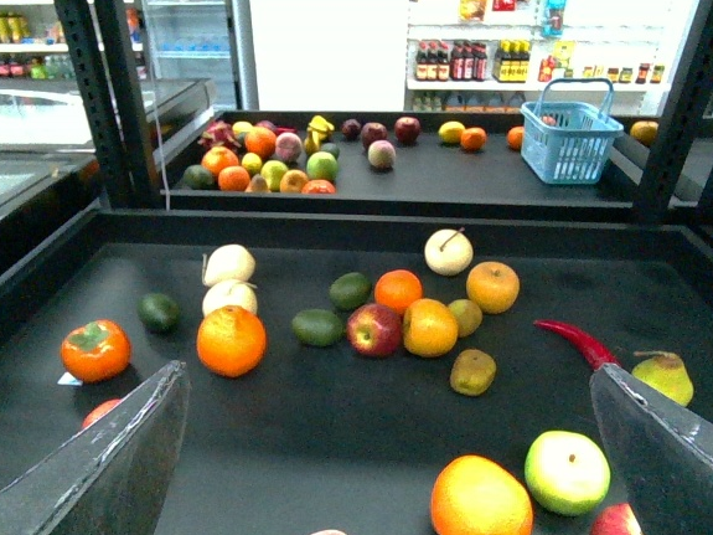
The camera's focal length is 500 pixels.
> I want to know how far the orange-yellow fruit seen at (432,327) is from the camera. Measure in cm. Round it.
71
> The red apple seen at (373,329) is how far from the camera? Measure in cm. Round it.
71
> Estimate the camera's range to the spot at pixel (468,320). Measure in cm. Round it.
78
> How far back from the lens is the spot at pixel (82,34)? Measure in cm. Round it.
83
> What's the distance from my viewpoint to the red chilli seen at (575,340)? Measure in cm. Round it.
76
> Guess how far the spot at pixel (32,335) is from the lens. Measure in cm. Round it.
78
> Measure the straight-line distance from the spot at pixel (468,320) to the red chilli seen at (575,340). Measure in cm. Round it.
16
